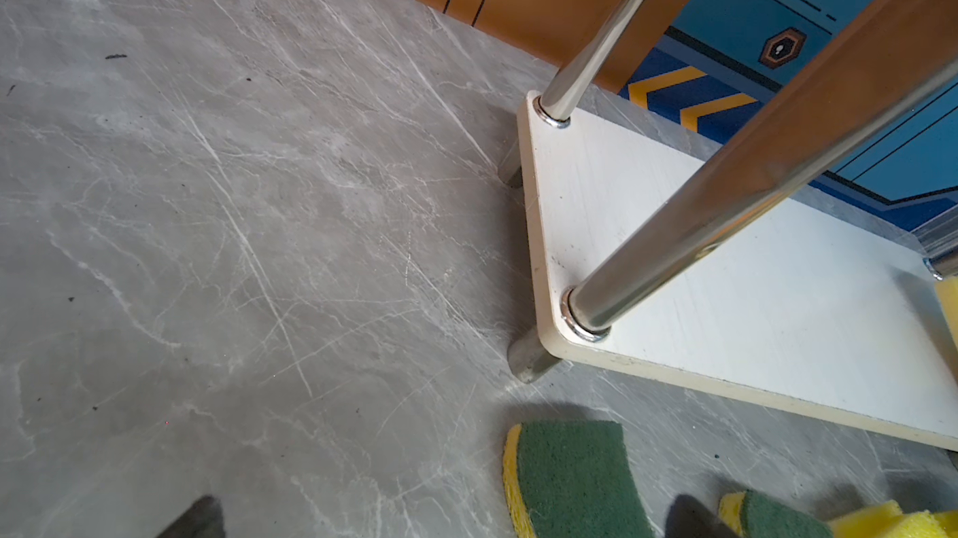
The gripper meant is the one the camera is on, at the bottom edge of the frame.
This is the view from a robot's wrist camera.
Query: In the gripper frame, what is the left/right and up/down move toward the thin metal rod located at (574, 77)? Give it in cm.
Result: right by 8.9, then up by 5.5
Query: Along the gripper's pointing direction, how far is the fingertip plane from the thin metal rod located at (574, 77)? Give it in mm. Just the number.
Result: 263
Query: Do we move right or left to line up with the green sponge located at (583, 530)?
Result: right
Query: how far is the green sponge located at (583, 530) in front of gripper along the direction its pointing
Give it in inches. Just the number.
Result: 3.2
